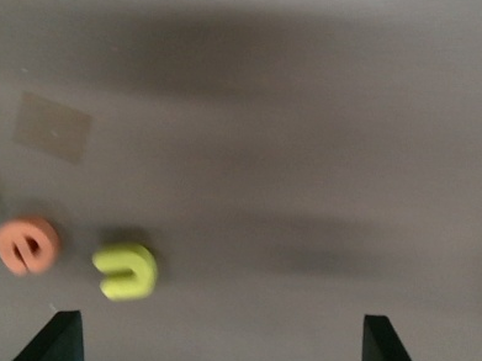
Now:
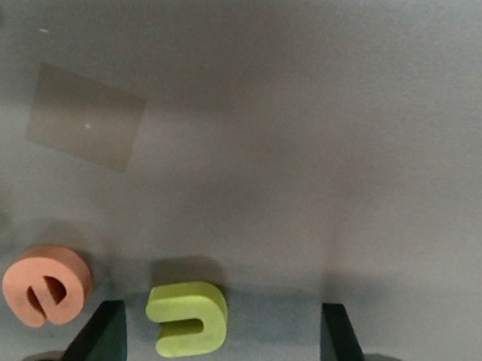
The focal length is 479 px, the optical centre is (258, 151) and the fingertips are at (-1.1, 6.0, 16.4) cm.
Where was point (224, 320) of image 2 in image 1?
[151, 269]
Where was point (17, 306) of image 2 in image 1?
[7, 258]
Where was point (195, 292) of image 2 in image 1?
[128, 250]
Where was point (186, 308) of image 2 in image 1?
[122, 262]
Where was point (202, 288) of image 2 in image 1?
[134, 248]
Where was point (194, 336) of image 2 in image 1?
[129, 282]
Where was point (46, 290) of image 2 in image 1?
[26, 247]
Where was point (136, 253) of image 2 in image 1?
[89, 220]
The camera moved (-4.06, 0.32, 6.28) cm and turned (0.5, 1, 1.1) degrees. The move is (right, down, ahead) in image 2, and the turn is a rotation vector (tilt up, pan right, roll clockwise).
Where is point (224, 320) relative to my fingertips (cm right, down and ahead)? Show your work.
Match in image 1: (151, 269)
Lens distortion: small
Without the rotation = (151, 269) rotated by (-0.5, -1, -1.1) degrees = (144, 276)
Parallax in x = 144 − 224 = -80 px
Pixels from centre = 144 − 258 = -114 px
Depth = (focal length × move right − pixels from centre × move ahead) / parallax = (479 × (-4.06) − (-114) × 6.28) / (-80) = (-1944.74 − (-715.92)) / (-80) = -1228.82 / (-80) = 15.4 cm
Right of the camera = (x − centre x) × depth / focal length = (224 − 258) × 15.4 / 479 = -1.1 cm
Down from the camera = (y − centre y) × depth / focal length = (320 − 151) × 15.4 / 479 = 5.4 cm
From the fingertips = (right, down, depth) − fingertips = (-1.1, 5.4, 15.4) − (-1.1, 6.0, 16.4) = (0.0, -0.6, -1.0) cm
Between the fingers? yes
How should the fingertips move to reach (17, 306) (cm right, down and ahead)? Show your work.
Match in image 1: (7, 258)
Lens distortion: small
Without the rotation = (7, 258) rotated by (-0.5, -1, -1.1) degrees = (-2, 268)
Parallax in y = 268 − 306 = -38 px
Pixels from centre = 268 − 151 = 117 px
Depth = (focal length × move down − pixels from centre × move ahead) / parallax = (479 × 0.32 − 117 × 6.28) / (-38) = (153.28 − 734.76) / (-38) = -581.48 / (-38) = 15.3 cm
Right of the camera = (x − centre x) × depth / focal length = (17 − 258) × 15.3 / 479 = -7.7 cm
Down from the camera = (y − centre y) × depth / focal length = (306 − 151) × 15.3 / 479 = 5.0 cm
From the fingertips = (right, down, depth) − fingertips = (-7.7, 5.0, 15.3) − (-1.1, 6.0, 16.4) = (-6.6, -1.0, -1.1) cm
Between the fingers? no
